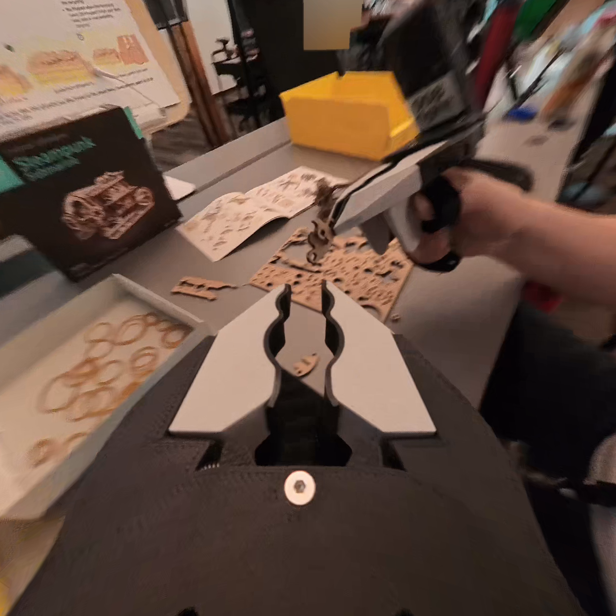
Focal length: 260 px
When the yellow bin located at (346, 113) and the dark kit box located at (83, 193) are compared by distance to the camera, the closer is the dark kit box.
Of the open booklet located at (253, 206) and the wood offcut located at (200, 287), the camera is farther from the open booklet.
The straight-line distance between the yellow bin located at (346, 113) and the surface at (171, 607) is 66.0 cm.
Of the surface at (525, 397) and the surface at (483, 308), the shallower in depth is the surface at (483, 308).
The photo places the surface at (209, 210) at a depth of 45.4 cm.
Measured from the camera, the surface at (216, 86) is 414.6 cm away.
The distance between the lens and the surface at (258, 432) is 7.1 cm.
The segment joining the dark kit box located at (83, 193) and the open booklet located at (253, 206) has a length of 22.9 cm.
